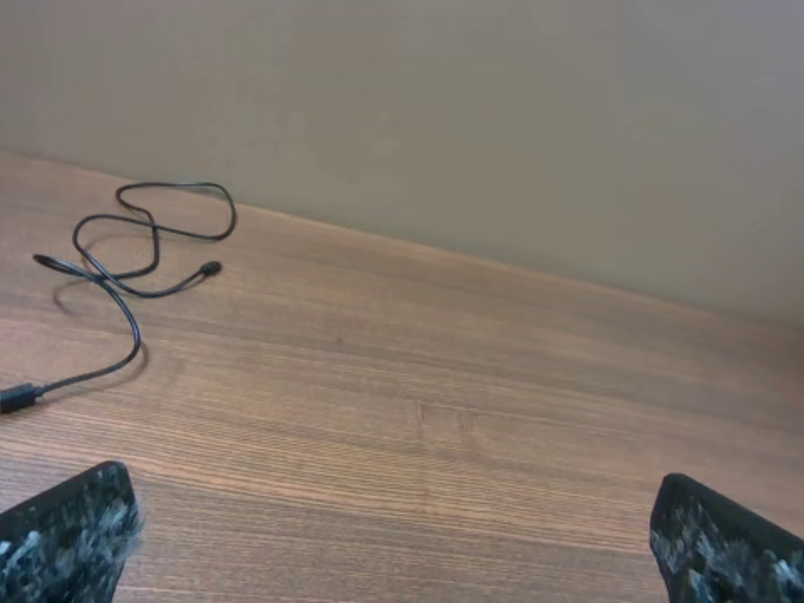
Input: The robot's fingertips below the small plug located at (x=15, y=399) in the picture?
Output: yes
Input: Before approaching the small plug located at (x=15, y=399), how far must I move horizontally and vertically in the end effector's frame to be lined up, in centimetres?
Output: 21.3 left, 10.7 down
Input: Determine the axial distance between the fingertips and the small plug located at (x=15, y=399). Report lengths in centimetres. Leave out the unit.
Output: 17.2
